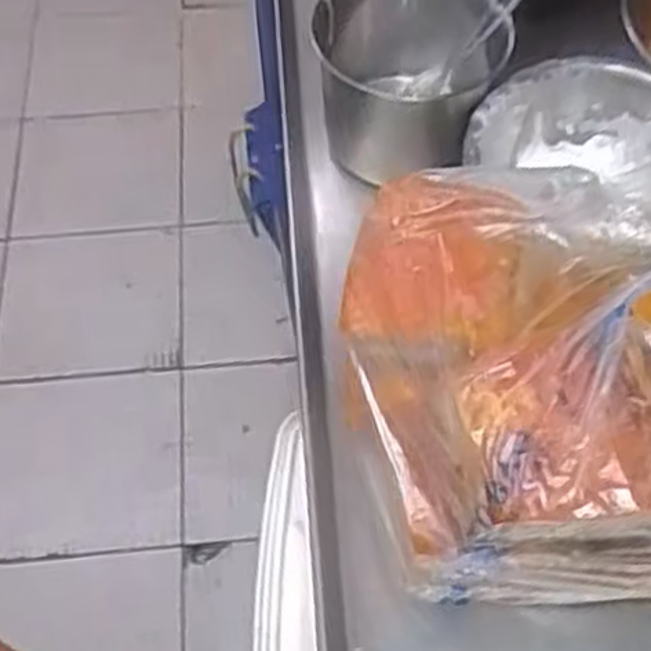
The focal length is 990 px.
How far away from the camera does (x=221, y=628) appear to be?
1350mm

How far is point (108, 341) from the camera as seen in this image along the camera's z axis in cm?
165.9

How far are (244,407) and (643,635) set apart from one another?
1109mm

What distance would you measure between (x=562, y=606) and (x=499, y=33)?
0.330 meters

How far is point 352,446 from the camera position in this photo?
1.757 feet

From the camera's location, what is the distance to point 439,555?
39.7 cm

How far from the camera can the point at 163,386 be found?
1566mm

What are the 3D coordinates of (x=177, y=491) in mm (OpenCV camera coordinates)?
(-213, 240, 1430)

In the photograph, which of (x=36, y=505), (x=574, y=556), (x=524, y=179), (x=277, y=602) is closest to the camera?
(x=574, y=556)

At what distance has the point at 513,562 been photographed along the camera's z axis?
39.5 cm

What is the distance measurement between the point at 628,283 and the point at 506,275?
0.154 feet

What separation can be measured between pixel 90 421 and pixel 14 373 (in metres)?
0.147

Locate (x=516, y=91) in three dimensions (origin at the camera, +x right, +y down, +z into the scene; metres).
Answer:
(0.115, -0.141, 0.600)

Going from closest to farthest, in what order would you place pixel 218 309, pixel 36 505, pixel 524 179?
pixel 524 179 → pixel 36 505 → pixel 218 309

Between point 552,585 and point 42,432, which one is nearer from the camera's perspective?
point 552,585

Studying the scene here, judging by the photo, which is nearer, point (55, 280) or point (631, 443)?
point (631, 443)

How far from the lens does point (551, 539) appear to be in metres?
0.377

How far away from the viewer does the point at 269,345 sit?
1.585m

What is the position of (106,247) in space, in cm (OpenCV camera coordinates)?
(-37.5, -13.3, 172.6)

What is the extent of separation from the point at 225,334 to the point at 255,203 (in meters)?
0.468

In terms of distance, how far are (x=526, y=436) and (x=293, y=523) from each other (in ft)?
2.261

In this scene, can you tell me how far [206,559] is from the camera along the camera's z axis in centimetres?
138.2

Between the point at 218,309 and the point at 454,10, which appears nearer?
the point at 454,10
